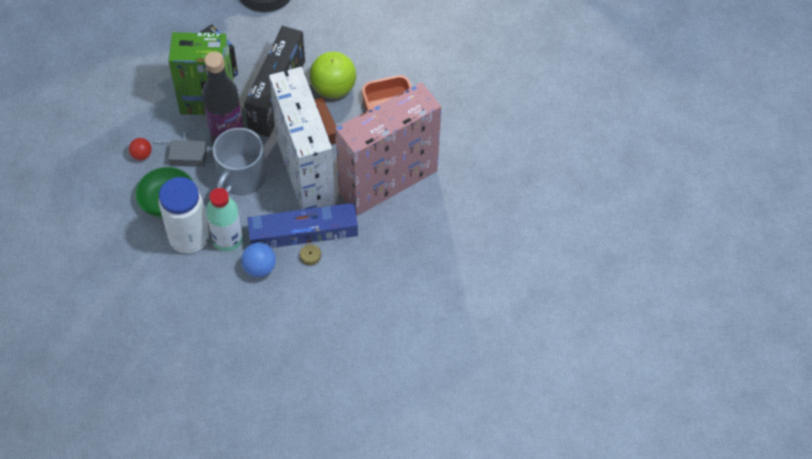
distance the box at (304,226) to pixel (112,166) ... 0.37 m
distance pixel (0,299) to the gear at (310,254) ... 0.51 m
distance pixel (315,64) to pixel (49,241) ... 0.55 m
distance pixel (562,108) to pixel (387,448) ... 0.72 m
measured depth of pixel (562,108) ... 2.52 m
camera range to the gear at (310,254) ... 2.35 m
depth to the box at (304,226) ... 2.35 m
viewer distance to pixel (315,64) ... 2.48 m
